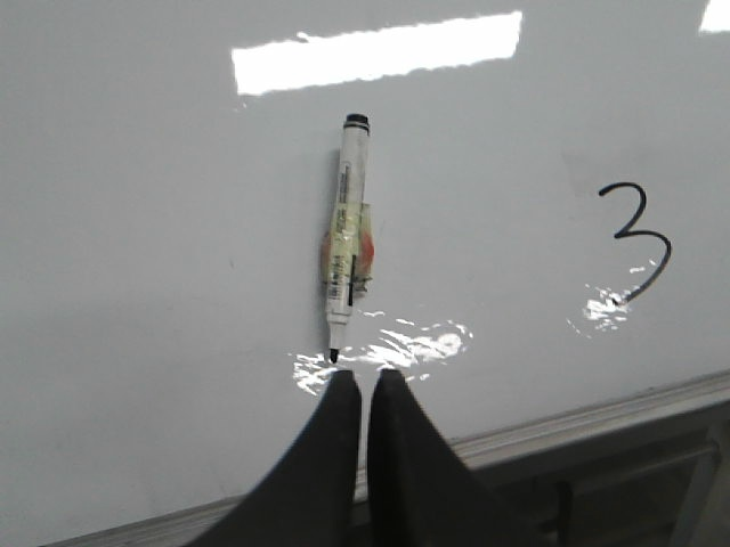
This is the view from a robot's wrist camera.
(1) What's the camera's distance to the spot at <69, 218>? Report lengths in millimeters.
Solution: Approximately 302 millimeters.
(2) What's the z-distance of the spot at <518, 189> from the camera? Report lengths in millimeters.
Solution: Approximately 354 millimeters.
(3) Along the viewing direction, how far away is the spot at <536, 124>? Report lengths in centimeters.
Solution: Approximately 36.2 centimeters.
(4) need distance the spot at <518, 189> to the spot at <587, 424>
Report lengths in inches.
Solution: Approximately 5.8 inches.
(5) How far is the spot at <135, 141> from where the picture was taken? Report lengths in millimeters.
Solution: Approximately 314 millimeters.
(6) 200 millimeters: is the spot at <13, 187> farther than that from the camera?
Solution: Yes.
